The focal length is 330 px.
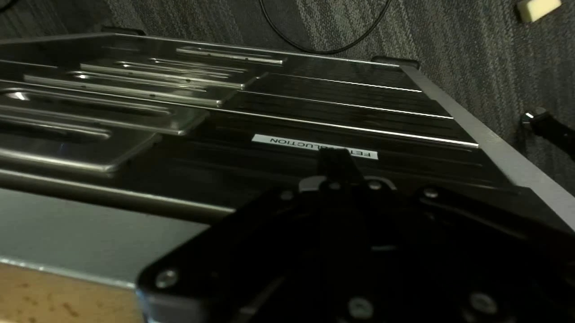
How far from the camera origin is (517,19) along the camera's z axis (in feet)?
2.72

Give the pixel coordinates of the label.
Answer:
(288, 142)

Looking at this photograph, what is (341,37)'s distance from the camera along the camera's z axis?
2.900 ft

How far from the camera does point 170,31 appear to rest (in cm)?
94.3

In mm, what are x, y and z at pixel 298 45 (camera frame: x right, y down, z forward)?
(27, -323, 906)

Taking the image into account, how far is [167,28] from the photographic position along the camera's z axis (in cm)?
94.3

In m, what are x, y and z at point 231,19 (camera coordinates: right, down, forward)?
(-0.158, -0.392, 0.899)

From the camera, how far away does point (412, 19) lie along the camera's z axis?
87.3 centimetres

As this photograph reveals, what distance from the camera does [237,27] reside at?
2.965 feet

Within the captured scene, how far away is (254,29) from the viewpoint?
898 mm

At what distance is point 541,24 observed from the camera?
2.696 feet
